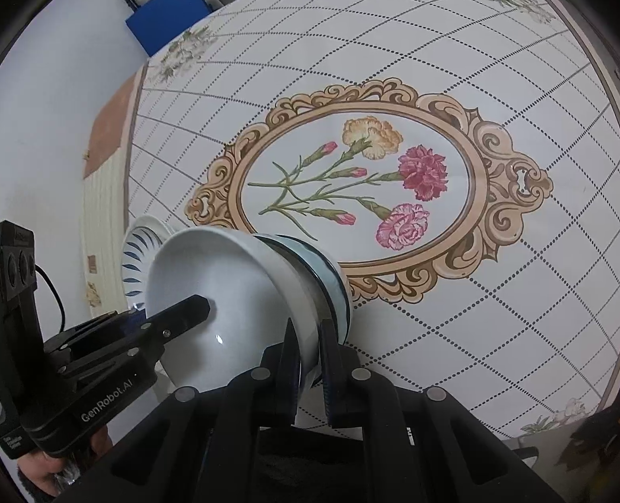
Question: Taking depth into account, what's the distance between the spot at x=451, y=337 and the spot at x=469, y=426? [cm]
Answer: Straight line: 15.4 centimeters.

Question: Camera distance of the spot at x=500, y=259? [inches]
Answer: It's 6.1 inches away.

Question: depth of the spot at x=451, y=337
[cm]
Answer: 17.3 centimeters.

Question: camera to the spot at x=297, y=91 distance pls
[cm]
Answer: It's about 20.9 centimeters away.

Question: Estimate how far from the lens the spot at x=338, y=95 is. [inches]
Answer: 7.6 inches, roughly.

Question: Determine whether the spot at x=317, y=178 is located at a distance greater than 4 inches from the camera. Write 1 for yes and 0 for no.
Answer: 1

